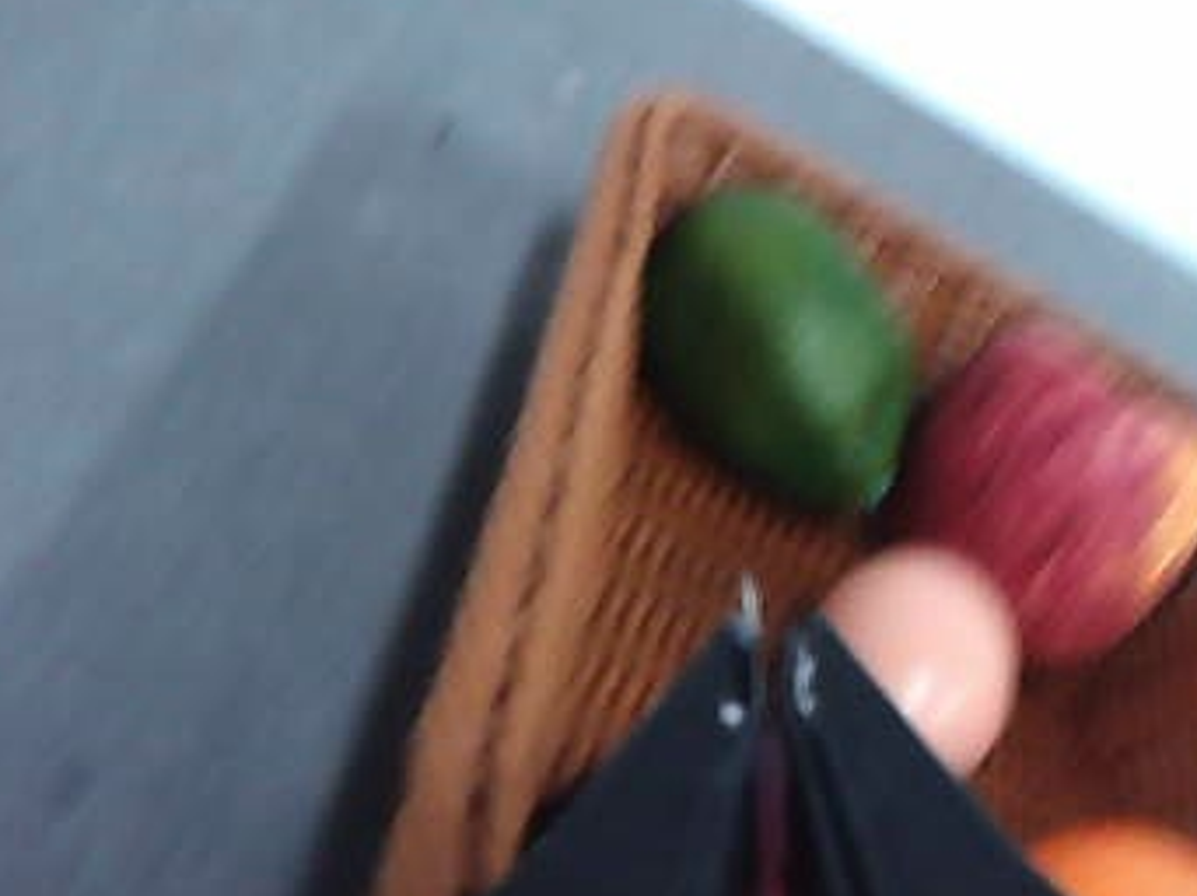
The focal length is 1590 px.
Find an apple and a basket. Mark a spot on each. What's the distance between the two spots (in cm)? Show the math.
Apple: at (1065, 488), depth ≈ 35.8 cm
Basket: at (540, 610), depth ≈ 22.9 cm
Offset in the image plane ≈ 9.8 cm
Depth offset = 35.8 - 22.9 = 12.9 cm
Total distance = √(offset in the image plane² + depth offset²) = √(9.8² + 12.9²) = 16.2 cm
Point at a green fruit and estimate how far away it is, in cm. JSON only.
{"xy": [775, 344], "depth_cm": 36.4}
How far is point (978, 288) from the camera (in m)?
0.438
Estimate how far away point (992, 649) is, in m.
0.322
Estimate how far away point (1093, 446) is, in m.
0.359
